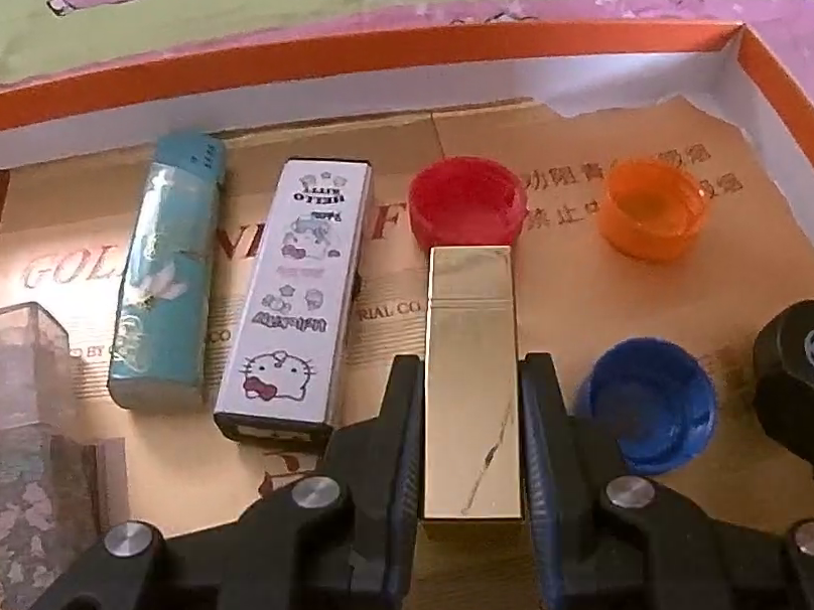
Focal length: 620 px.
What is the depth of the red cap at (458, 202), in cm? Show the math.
Real size ≈ 3.0 cm
Edges: (407, 204), (526, 200)
Size in the image = √((526 − 407)² + (204 − 200)²) = 119 px
Distance from the camera = focal length × real size / size in the image = 620 × 3.0 / 119 = 15.6 cm
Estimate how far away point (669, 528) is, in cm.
7.1
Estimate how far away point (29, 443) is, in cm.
9.4
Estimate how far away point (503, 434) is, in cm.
11.0
